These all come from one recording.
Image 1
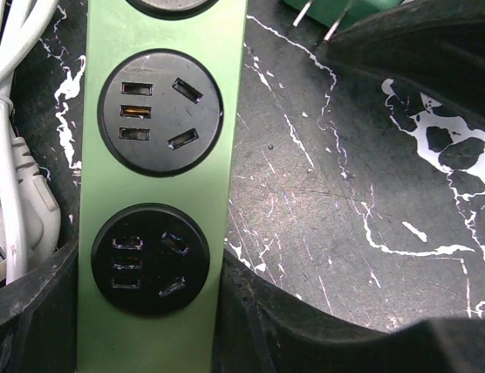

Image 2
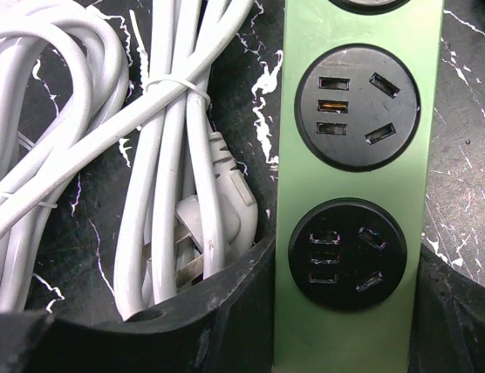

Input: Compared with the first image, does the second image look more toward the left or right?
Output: Left.
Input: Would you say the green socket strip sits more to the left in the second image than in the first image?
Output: No.
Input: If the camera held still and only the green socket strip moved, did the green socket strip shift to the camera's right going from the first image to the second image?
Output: Yes.
